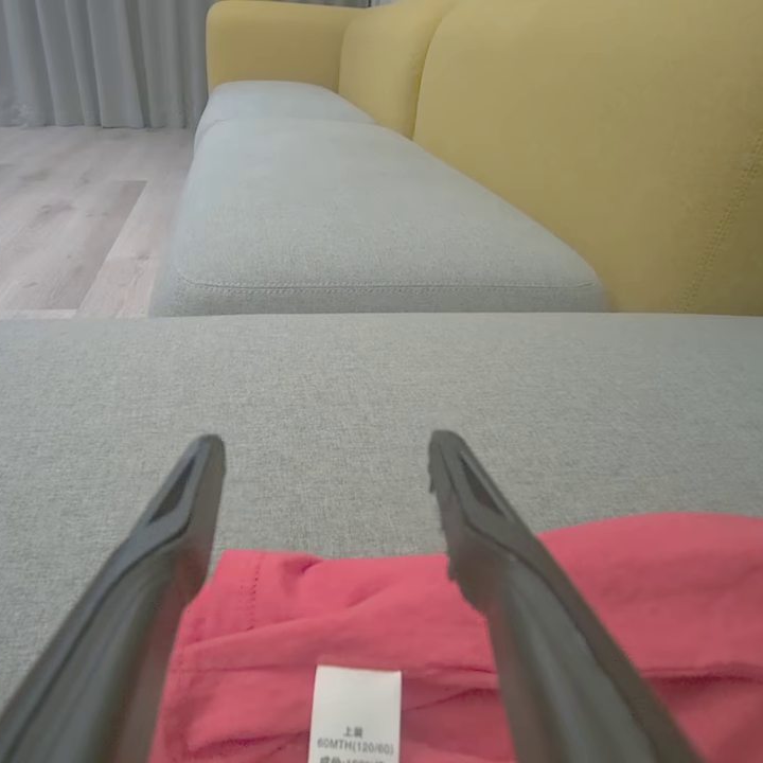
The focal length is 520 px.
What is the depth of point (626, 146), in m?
0.66
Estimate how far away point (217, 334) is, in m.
0.39
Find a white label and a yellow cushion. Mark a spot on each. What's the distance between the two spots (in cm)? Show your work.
White label: pixel (358, 695), depth ≈ 15.4 cm
Yellow cushion: pixel (726, 136), depth ≈ 52.8 cm
Difference across the image ≈ 55.8 cm
Depth difference = 52.8 − 15.4 = 37.4 cm
Total distance = √(difference across the image² + depth difference²) = √(55.8² + 37.4²) = 67.2 cm
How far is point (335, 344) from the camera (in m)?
0.37
